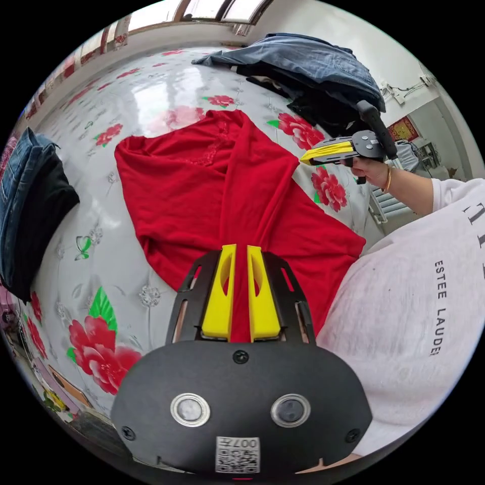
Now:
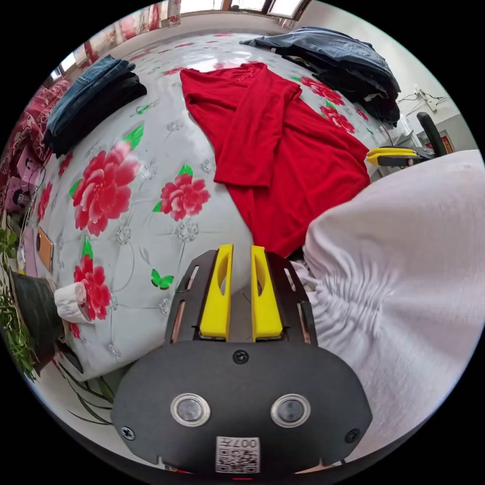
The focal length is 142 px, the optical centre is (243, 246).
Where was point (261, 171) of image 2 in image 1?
hidden
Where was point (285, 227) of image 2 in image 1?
hidden
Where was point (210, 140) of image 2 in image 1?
hidden
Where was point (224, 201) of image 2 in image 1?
hidden
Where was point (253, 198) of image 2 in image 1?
hidden
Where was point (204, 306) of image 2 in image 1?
on the gripper
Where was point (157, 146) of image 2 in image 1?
[145, 331]
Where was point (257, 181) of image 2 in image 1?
hidden
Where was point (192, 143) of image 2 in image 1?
hidden
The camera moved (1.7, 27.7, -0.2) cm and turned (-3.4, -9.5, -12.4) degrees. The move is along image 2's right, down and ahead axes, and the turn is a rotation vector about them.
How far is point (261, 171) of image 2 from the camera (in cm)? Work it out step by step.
In image 1: hidden, so can't triangulate
Estimated depth ~ 21.5 cm
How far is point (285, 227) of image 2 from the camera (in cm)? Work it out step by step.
In image 1: hidden, so can't triangulate
Estimated depth ~ 21.0 cm
